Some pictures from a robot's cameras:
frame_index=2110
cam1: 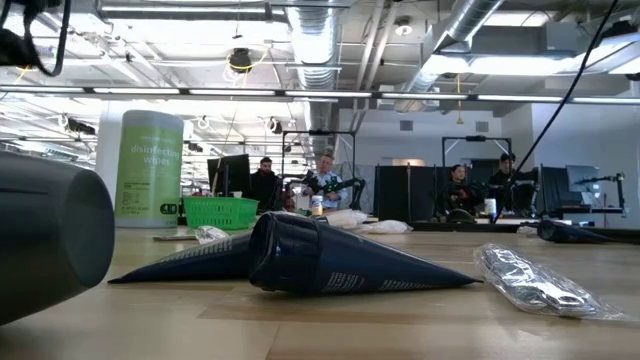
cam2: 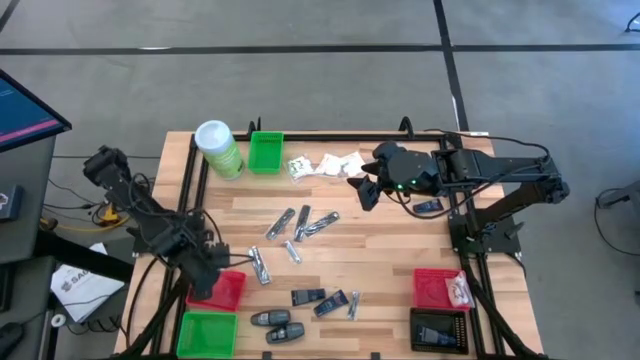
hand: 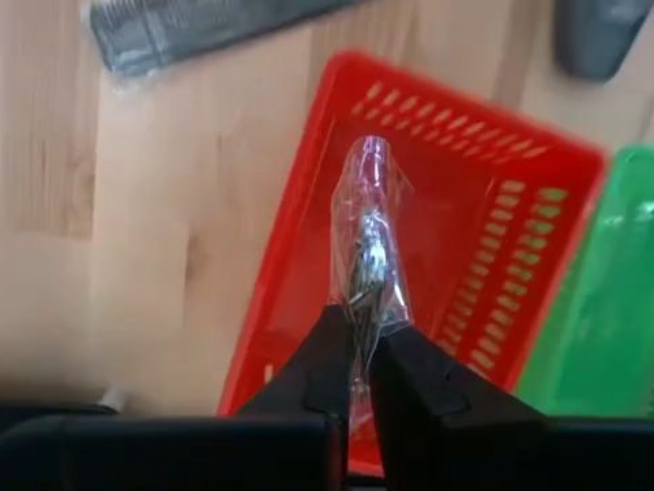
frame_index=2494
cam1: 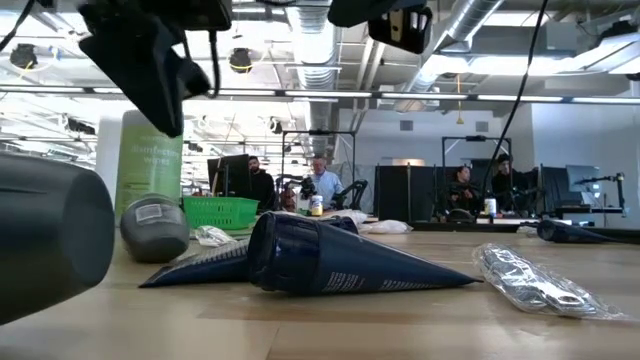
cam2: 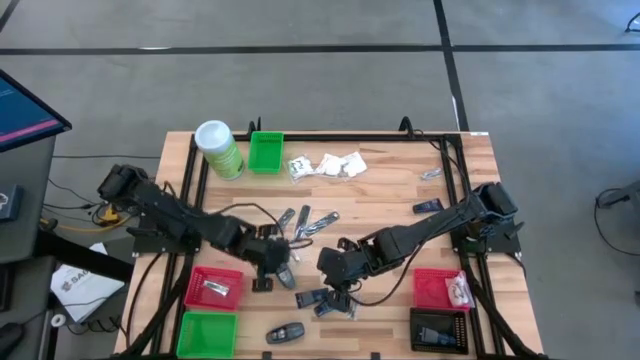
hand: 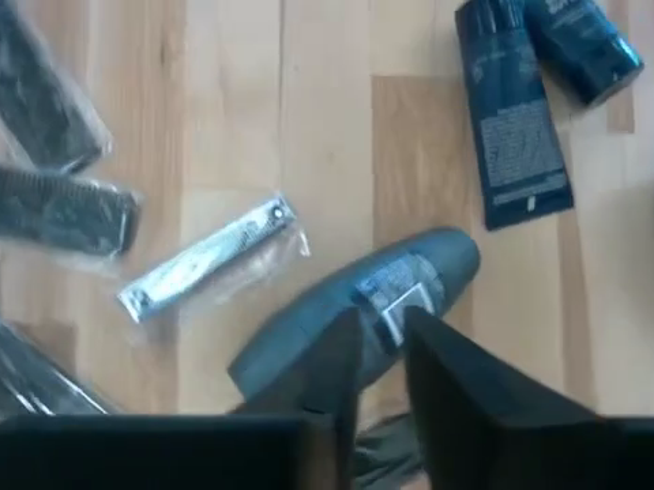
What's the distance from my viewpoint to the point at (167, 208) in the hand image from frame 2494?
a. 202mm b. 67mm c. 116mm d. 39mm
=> a
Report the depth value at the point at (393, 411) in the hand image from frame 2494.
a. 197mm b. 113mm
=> a
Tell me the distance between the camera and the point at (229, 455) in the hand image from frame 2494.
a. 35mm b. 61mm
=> a
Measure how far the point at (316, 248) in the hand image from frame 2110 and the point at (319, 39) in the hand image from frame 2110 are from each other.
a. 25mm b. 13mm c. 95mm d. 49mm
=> c
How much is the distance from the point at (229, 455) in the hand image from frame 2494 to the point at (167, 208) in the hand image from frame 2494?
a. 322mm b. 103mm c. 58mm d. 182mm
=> d
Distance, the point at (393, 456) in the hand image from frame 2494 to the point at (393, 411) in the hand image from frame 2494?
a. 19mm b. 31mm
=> a
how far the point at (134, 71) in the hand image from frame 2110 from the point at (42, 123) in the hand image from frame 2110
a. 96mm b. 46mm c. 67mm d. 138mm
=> b
